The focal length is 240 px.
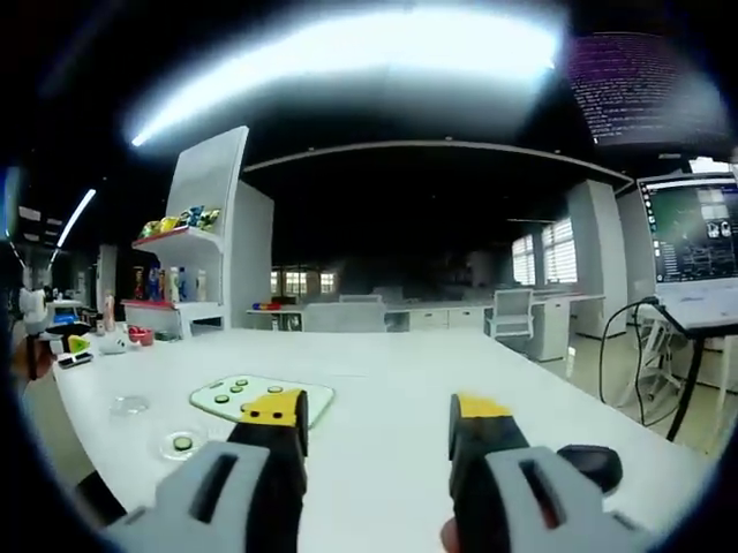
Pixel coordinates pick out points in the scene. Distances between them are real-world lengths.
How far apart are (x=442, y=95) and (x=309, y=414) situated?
9.138ft

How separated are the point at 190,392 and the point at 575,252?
479.0cm

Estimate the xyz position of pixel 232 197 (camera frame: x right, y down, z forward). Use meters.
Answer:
(-0.916, -0.489, 1.229)

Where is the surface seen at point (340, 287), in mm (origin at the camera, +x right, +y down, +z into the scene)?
(-731, 179, 4280)

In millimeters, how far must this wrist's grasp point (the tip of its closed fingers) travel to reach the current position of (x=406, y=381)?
440

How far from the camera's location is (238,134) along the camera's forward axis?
1229 millimetres

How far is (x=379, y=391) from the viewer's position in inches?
18.88

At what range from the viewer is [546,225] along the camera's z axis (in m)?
4.19

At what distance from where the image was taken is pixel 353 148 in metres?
2.63

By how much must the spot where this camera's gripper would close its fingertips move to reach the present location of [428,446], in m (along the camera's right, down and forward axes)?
(0.052, 0.174, 0.140)

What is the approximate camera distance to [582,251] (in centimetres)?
302.5

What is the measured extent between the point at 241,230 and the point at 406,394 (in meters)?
3.40

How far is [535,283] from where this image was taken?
4165 millimetres

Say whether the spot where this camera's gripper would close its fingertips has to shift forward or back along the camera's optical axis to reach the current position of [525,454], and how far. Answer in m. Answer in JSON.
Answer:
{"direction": "back", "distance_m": 0.081}

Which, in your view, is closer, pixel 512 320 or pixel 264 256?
pixel 512 320

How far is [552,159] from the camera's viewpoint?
247.5 cm

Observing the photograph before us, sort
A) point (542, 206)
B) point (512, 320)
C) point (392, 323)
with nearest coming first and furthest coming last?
1. point (512, 320)
2. point (392, 323)
3. point (542, 206)

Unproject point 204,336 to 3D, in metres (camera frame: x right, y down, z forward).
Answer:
(-0.866, 0.292, 0.932)

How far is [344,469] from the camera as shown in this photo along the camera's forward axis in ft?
0.73

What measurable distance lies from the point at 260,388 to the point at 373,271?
12.727ft

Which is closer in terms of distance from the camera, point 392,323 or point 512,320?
point 512,320

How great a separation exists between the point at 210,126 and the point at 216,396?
3113 millimetres

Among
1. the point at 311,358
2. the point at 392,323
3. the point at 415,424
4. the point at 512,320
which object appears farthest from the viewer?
the point at 392,323

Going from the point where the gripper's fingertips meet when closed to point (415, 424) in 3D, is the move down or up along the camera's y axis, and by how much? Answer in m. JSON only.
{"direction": "down", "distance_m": 0.178}

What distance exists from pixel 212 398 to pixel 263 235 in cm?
376.9

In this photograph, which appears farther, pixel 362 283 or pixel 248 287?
pixel 362 283

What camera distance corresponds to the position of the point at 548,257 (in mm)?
4148
